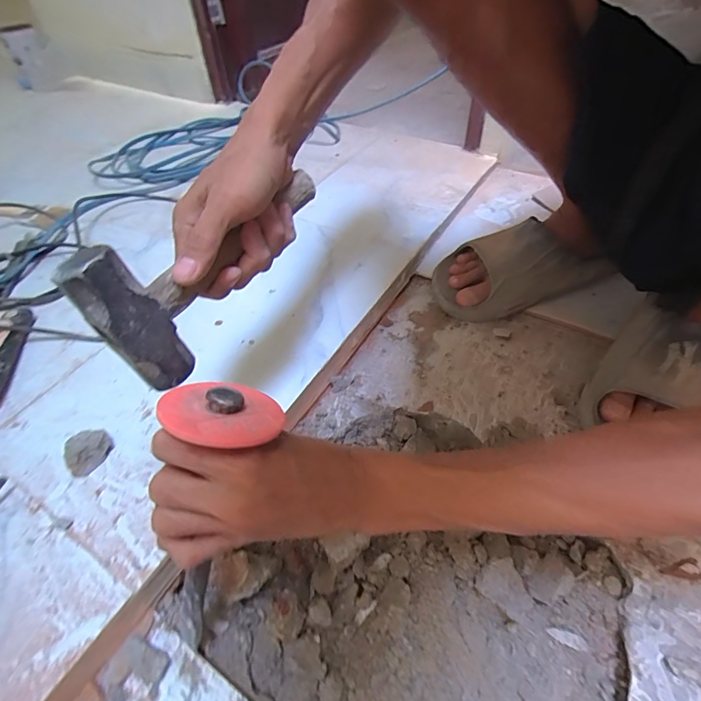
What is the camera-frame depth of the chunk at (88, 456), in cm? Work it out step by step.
Opposite edges: (63, 448), (113, 448)
Physical span across the view ≈ 4.8 cm
Apparent span = 113 - 63 = 50 px
Focal length ≈ 410 px
Depth = focal length × physical span / apparent span = 410 × 4.8 / 50 = 39.4 cm
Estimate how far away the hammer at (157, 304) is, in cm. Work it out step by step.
Opposite edges: (300, 169), (120, 357)
Physical span across the view ≈ 20.2 cm
Apparent span = √((300 - 120)² + (357 - 169)²) = 260 px
Depth = focal length × physical span / apparent span = 410 × 20.2 / 260 = 31.9 cm
